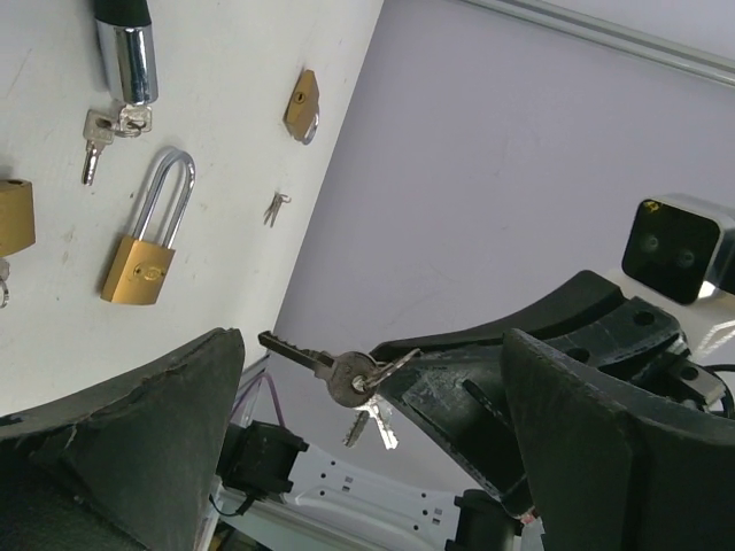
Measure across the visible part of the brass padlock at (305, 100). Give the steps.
Real size ~ 7.7 cm
Opposite edges: (296, 139), (313, 73)
Apparent size = sqrt((313 - 296)**2 + (139 - 73)**2) = 68 px
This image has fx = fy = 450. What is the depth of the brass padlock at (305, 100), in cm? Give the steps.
Distance from the camera = focal length * real size / apparent size = 450 * 7.7 / 68 = 51.0 cm
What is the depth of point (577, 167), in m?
0.792
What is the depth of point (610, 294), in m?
0.197
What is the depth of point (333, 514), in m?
0.850
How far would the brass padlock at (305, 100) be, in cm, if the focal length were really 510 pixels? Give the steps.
Distance from the camera = focal length * real size / apparent size = 510 * 7.7 / 68 = 57.8 cm
